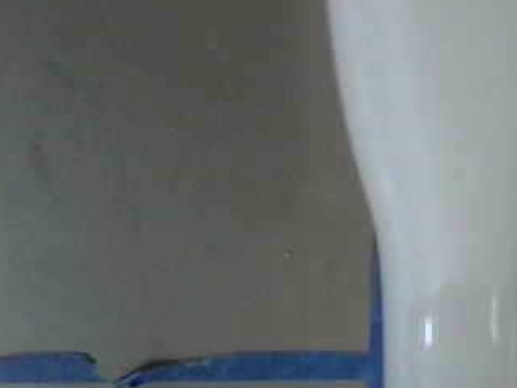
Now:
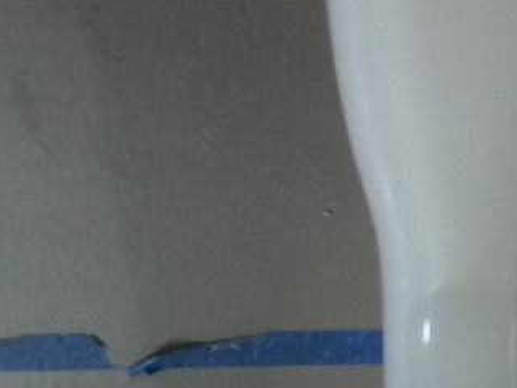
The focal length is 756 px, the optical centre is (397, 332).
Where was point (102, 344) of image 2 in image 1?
[93, 361]
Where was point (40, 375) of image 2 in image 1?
[37, 387]
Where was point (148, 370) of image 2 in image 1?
[131, 384]
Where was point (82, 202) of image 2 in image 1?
[82, 241]
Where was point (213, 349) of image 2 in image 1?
[188, 366]
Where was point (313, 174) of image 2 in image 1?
[276, 222]
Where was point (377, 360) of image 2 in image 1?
[327, 377]
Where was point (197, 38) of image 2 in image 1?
[183, 112]
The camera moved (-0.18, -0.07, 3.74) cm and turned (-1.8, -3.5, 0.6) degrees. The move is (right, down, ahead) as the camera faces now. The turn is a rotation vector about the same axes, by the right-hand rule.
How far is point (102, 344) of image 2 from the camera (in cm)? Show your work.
Match in image 1: (93, 361)
Lens distortion: small
With the camera's turn undone = (93, 361) rotated by (1.8, 3.5, -0.6) degrees = (146, 340)
Shift in x = 146 - 102 = 44 px
Pixels from centre = 146 - 397 = -251 px
Depth = (focal length * move right - pixels from centre * move ahead) / shift = (756 * (-0.18) - (-251) * 3.74) / 44 = (-136.08 - (-938.74)) / 44 = 802.66 / 44 = 18.2 cm
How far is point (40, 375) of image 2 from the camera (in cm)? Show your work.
Match in image 1: (37, 387)
Lens distortion: small
With the camera's turn undone = (37, 387) rotated by (1.8, 3.5, -0.6) degrees = (93, 365)
Shift in x = 93 - 40 = 53 px
Pixels from centre = 93 - 397 = -304 px
Depth = (focal length * move right - pixels from centre * move ahead) / shift = (756 * (-0.18) - (-304) * 3.74) / 53 = (-136.08 - (-1136.96)) / 53 = 1000.88 / 53 = 18.9 cm
